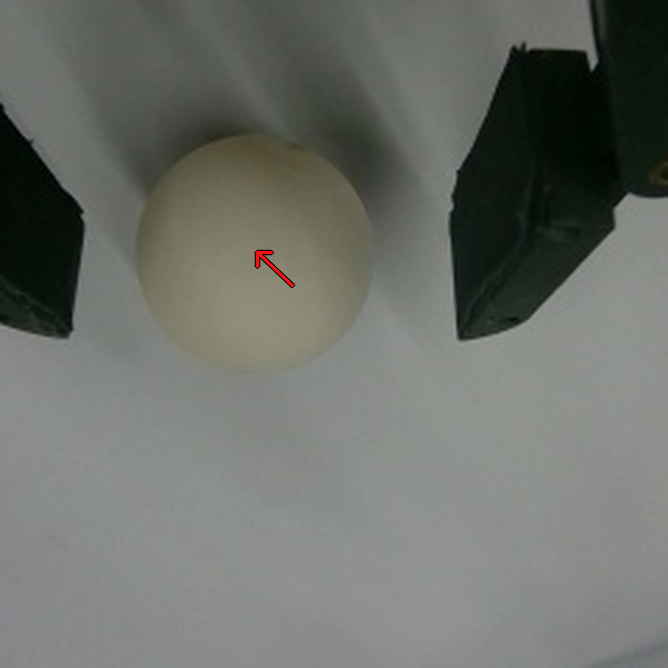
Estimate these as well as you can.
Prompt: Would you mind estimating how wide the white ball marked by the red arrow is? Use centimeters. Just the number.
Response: 3.7

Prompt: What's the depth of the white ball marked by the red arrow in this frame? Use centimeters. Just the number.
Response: 8.7

